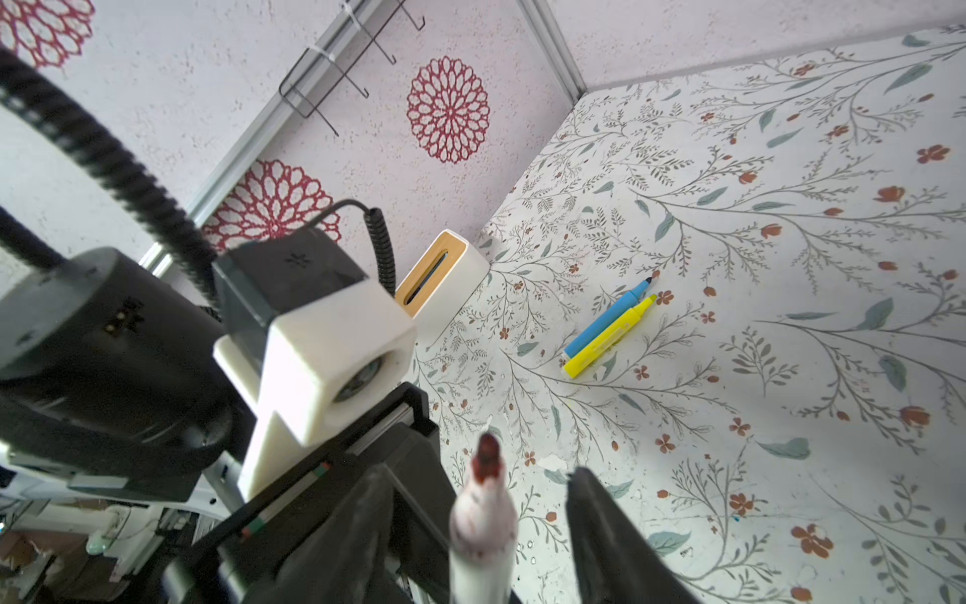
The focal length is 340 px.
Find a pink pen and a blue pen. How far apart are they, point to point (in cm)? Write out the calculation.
Pink pen: pixel (484, 521), depth ~ 6.7 cm
Blue pen: pixel (629, 300), depth ~ 35.9 cm
Offset across the image ~ 16.1 cm
Depth offset = 35.9 - 6.7 = 29.2 cm
Total distance = sqrt(offset across the image**2 + depth offset**2) = sqrt(16.1**2 + 29.2**2) = 33.3 cm
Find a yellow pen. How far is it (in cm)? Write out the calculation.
Pixel: (612, 334)
Opposite edges: (567, 373), (656, 296)
Span in pixels = sqrt((656 - 567)**2 + (373 - 296)**2) = 118 px
True span ~ 11.8 cm
Depth = focal length * true span / span in pixels = 340 * 11.8 / 118 = 34.0 cm
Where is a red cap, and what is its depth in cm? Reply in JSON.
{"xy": [488, 449], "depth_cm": 6.6}
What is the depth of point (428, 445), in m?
0.137
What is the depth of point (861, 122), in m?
0.310
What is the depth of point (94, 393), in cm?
12.0
